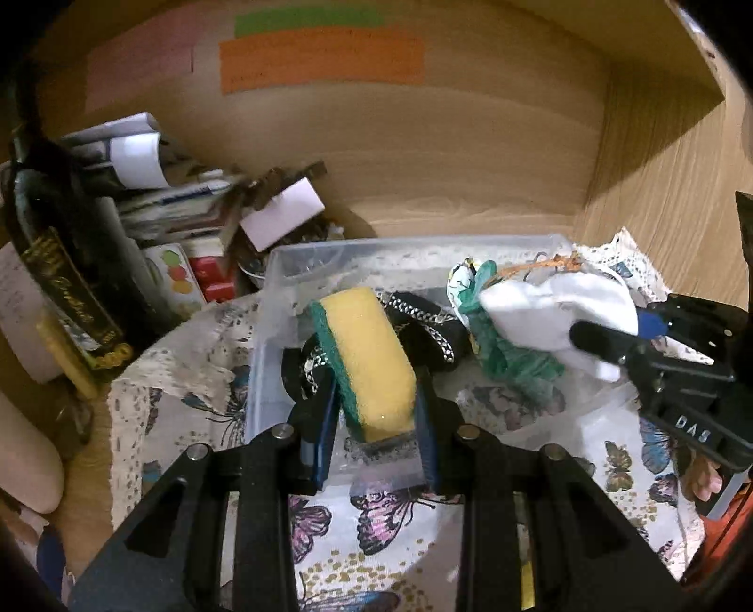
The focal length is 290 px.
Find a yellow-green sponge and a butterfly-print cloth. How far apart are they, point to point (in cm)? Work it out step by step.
Yellow-green sponge: pixel (375, 374), depth ≈ 10.9 cm
Butterfly-print cloth: pixel (372, 551), depth ≈ 11.4 cm
Difference in the image plane ≈ 10.6 cm
Depth difference = 11.4 - 10.9 = 0.5 cm
Total distance = √(difference in the image plane² + depth difference²) = √(10.6² + 0.5²) = 10.6 cm
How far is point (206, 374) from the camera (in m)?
0.164
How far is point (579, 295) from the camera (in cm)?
13.3
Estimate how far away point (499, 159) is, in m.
0.312
